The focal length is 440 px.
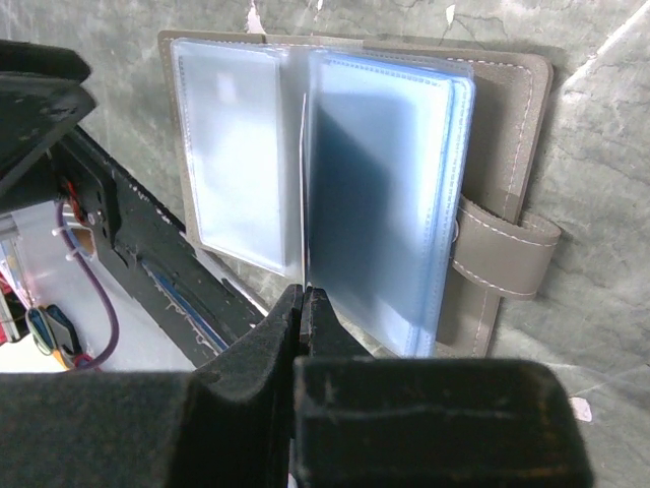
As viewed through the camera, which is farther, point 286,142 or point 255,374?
point 286,142

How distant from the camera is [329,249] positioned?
0.171 meters

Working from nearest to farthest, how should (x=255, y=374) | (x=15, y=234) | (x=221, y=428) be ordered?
(x=221, y=428), (x=255, y=374), (x=15, y=234)

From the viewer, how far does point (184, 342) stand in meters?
0.337

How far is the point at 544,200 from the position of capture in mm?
123

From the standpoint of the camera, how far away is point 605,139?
10.7 centimetres

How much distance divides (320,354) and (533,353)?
0.291 ft

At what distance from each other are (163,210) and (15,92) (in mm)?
139

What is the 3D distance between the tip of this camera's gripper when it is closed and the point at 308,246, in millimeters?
34

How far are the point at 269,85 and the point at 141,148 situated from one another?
161 millimetres

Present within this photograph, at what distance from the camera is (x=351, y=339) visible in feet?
0.316

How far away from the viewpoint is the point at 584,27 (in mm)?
102

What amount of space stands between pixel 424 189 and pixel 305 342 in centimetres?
6.0

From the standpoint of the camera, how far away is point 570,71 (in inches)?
4.23

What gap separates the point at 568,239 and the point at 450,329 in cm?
5.2

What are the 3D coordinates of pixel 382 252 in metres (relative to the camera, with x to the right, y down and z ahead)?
(0.019, 0.003, 0.150)

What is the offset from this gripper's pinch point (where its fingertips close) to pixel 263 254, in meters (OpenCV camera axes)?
(-0.022, -0.013, 0.052)

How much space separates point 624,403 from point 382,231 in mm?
87

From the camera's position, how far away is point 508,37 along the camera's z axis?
0.374 feet

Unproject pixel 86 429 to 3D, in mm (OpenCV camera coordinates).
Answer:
(-17, 13, 31)

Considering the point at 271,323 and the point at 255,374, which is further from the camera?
the point at 271,323

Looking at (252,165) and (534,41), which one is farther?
(252,165)

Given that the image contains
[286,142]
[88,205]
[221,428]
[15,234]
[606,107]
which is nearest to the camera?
[221,428]

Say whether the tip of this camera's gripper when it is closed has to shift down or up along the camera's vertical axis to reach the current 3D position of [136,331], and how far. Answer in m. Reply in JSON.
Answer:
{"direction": "down", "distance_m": 0.067}

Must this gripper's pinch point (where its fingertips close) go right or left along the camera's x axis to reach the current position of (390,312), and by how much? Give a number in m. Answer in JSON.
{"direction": "right", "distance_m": 0.029}

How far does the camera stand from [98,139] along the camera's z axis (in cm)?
33.1

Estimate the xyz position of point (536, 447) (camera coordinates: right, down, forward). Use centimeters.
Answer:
(1.4, 1.4, 3.0)
